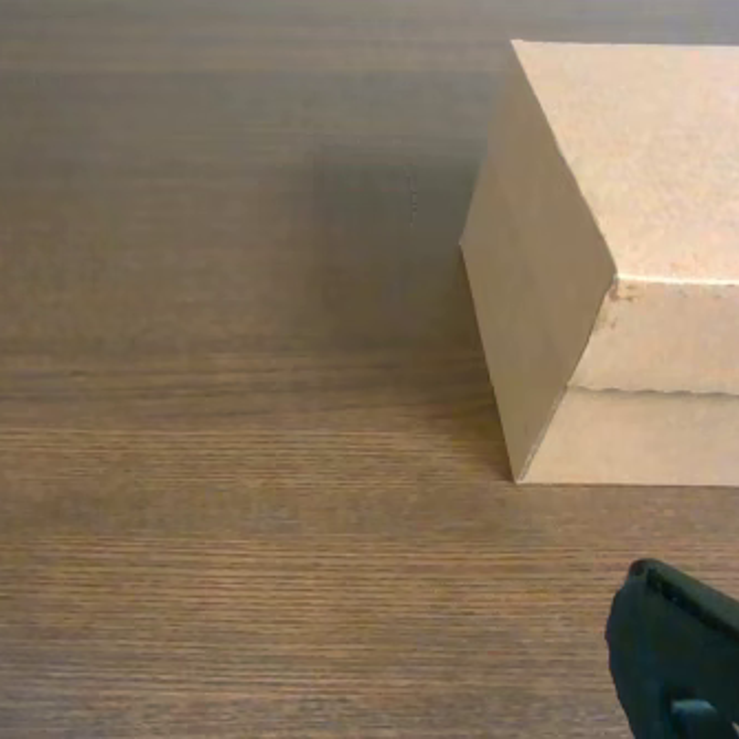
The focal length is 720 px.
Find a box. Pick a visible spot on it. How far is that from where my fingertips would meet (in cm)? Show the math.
Where the fingertips would meet: pixel (271, 597), depth: about 9.5 cm
Box: pixel (724, 232), depth: about 19.1 cm
Ahead = object depth - fingertip depth = 19.1 - 9.5 = 9.6 cm
Right of the fingertips: about 12.1 cm
Down from the fingertips: about -6.4 cm
Straight-line distance = sqrt(ahead^2 + right^2 + down^2) = sqrt(9.6^2 + 12.1^2 + (-6.4)^2) = 16.7 cm
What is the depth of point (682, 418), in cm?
22.4
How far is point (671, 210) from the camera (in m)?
0.197
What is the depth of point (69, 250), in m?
0.343
